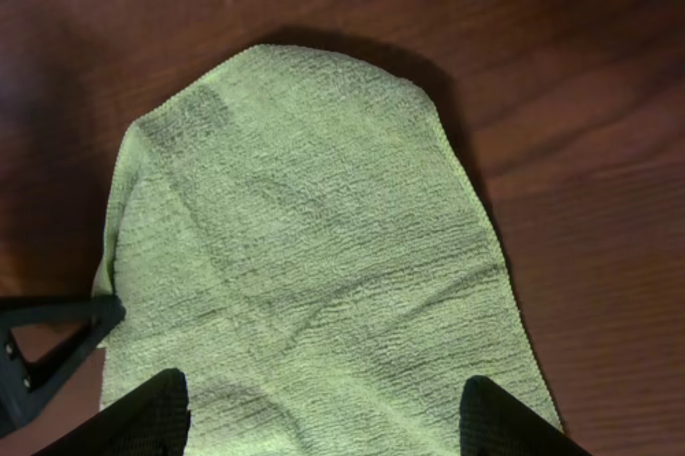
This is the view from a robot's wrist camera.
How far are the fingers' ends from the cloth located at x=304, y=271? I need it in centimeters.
Around 15.0 cm to the cloth.
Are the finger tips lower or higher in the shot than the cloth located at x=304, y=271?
In the shot, the finger tips appear lower than the cloth located at x=304, y=271.
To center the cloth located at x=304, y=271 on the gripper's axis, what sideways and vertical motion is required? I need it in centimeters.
Move 1.1 cm left and 4.3 cm down.
